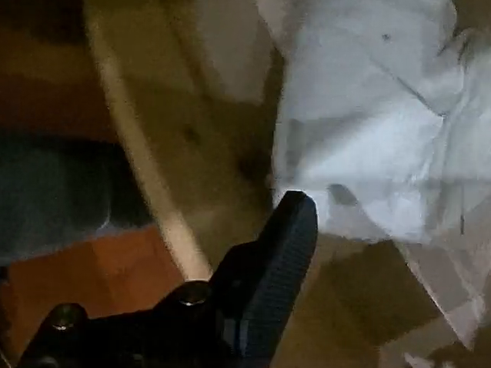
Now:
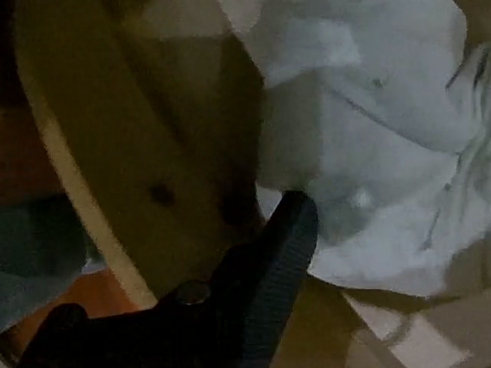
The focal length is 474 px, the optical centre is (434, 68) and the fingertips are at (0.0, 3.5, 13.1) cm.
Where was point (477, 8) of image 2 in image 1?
[465, 9]
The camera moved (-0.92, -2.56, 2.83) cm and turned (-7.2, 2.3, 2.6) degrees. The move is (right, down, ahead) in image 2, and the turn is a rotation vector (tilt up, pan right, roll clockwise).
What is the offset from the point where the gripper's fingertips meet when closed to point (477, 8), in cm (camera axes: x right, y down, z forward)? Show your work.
Same point in image 1: (465, 9)
Lens distortion: small
With the camera's turn undone = (465, 9) rotated by (7.2, -2.3, -2.6) degrees = (442, -54)
Parallax in y = -54 - 8 = -62 px
Pixels from centre = -54 - 68 = -122 px
Depth = (focal length × move down - pixels from centre × move ahead) / parallax = (474 × (-2.56) - (-122) × 2.83) / (-62) = (-1213.44 - (-345.26)) / (-62) = -868.18 / (-62) = 14.0 cm
Right of the camera = (x - centre x) × depth / focal length = (477 - 434) × 14.0 / 474 = 1.3 cm
Down from the camera = (y - centre y) × depth / focal length = (8 - 68) × 14.0 / 474 = -1.8 cm
Offset = (right, down, depth) - fingertips = (1.3, -1.8, 14.0) - (0.0, 3.5, 13.1) = (1.3, -5.3, 0.9) cm
Would closing now pinch that exact spot? no
